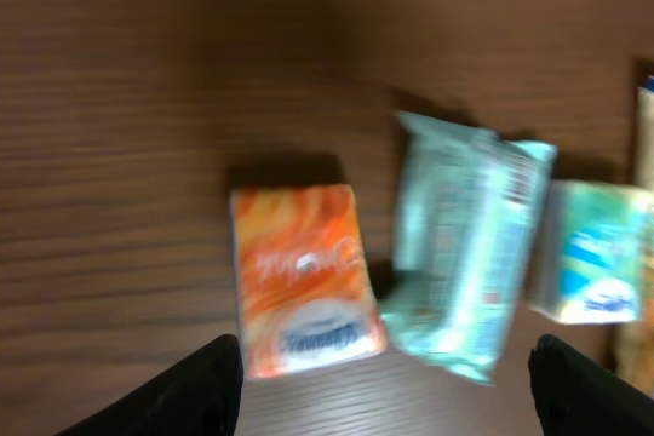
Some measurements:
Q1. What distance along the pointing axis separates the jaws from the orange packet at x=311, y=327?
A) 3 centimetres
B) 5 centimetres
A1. B)

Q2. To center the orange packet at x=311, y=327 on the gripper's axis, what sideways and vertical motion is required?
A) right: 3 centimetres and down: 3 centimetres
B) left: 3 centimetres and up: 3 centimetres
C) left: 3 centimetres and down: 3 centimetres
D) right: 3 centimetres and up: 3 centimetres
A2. C)

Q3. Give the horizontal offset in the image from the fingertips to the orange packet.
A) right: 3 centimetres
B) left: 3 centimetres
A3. B)

